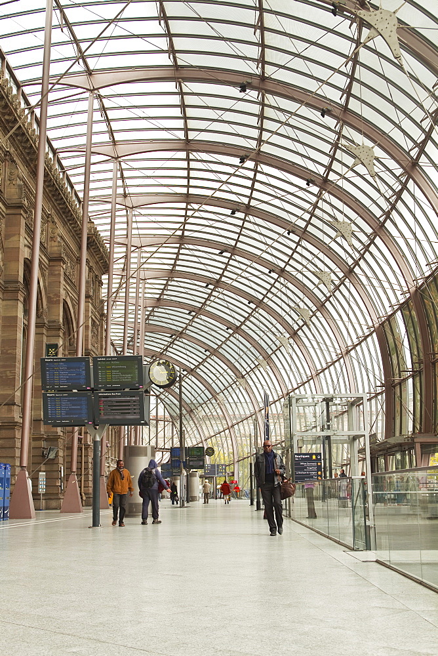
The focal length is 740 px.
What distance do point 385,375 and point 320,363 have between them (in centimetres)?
1925

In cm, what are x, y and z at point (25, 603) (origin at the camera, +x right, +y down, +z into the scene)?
(-159, 226, 609)

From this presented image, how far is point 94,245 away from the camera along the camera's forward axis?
5028 cm

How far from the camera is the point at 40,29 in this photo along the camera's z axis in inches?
1208

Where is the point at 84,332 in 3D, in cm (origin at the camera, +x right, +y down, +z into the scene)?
(-871, 32, 4809)

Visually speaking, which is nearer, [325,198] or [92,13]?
[92,13]

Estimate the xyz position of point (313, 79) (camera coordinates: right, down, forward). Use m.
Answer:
(4.09, -10.74, 31.94)

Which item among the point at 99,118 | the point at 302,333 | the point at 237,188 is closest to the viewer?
the point at 99,118

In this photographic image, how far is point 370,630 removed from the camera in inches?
196

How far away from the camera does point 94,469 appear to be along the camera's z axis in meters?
19.3

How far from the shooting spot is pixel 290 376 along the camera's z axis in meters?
70.5

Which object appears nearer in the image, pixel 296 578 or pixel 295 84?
pixel 296 578

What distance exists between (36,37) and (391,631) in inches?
1227

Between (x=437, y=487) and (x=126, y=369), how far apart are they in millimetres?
13857

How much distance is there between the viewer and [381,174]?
3547 centimetres

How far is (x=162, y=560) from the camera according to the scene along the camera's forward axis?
32.7 feet

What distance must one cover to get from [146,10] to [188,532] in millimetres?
22533

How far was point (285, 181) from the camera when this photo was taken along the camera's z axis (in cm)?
4381

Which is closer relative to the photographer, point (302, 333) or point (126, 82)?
point (126, 82)

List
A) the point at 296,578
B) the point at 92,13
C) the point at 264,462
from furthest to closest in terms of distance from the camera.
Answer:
1. the point at 92,13
2. the point at 264,462
3. the point at 296,578

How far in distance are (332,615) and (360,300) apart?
45964 millimetres

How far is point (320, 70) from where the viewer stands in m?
31.7

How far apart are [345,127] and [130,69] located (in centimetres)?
1035
